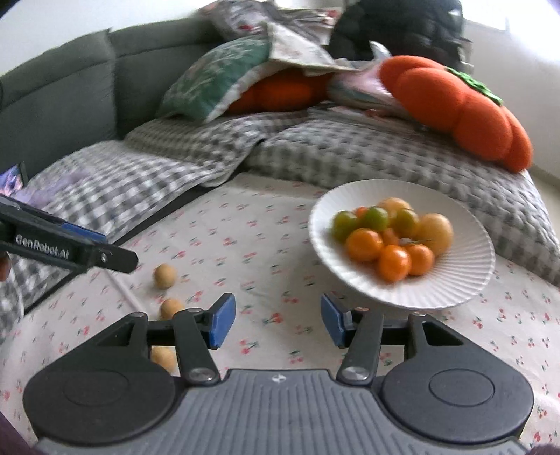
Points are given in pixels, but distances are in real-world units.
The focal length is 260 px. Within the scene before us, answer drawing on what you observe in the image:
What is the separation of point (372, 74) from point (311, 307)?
0.598 metres

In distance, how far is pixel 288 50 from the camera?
1.618 feet

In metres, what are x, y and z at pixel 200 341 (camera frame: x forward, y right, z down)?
(0.074, -0.024, 0.032)

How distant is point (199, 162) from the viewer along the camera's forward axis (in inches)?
17.70

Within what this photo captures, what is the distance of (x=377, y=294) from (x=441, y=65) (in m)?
0.534

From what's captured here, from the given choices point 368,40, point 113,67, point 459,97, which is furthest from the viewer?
point 368,40

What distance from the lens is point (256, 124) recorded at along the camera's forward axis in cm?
48.4

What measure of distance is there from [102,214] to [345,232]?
0.333 metres

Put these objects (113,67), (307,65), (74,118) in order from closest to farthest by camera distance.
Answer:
(307,65), (74,118), (113,67)

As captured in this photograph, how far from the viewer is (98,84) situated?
1.843 feet

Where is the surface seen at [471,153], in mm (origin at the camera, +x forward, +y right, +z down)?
(345, 340, -147)

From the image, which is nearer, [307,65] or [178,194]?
[178,194]

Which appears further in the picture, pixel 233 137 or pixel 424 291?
pixel 233 137

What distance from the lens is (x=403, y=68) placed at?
37.2 centimetres

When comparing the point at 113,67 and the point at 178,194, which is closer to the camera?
the point at 178,194

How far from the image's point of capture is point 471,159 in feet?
1.103

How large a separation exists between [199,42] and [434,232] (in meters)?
1.023

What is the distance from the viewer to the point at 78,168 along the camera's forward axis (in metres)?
0.467

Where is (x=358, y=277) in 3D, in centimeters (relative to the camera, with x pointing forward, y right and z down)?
(22.2, 7.2, 3.5)

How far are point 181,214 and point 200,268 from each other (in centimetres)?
12.7

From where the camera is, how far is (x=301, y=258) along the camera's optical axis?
293mm

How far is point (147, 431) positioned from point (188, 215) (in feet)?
1.209

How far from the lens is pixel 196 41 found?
751 mm
